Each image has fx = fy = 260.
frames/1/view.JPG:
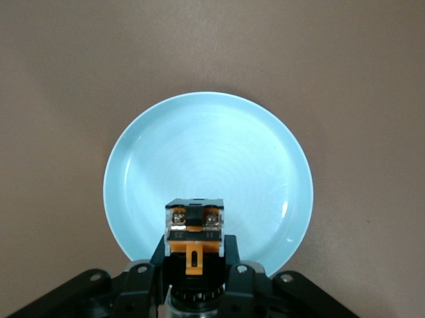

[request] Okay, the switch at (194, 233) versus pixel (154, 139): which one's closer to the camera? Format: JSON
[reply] {"value": "switch at (194, 233)"}
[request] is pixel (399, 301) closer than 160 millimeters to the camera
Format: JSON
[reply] {"value": false}
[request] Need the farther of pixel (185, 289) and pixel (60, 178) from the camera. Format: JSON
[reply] {"value": "pixel (60, 178)"}
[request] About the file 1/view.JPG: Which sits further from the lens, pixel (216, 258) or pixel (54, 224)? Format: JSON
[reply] {"value": "pixel (54, 224)"}
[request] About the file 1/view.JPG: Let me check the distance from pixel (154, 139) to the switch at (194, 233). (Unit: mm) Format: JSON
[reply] {"value_mm": 122}
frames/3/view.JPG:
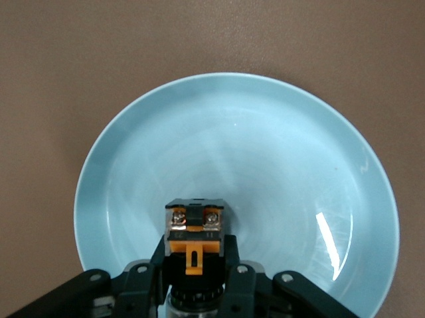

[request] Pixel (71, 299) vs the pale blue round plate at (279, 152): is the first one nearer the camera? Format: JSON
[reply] {"value": true}
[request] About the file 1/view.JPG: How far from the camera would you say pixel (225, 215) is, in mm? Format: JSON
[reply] {"value_mm": 244}
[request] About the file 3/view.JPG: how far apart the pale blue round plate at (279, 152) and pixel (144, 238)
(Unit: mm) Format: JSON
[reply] {"value_mm": 104}
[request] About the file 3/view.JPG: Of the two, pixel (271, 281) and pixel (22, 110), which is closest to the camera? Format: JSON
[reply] {"value": "pixel (271, 281)"}
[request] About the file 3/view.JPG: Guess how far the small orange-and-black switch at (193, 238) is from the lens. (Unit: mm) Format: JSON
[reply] {"value_mm": 133}
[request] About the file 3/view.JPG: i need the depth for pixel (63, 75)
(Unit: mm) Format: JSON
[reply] {"value_mm": 167}
